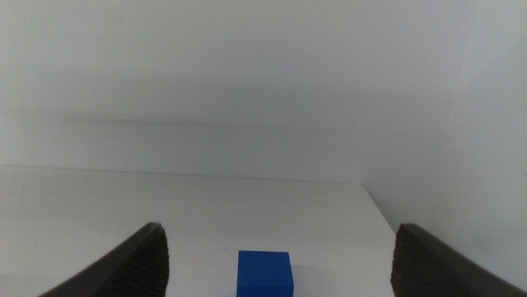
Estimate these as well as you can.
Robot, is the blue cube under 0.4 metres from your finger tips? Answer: yes
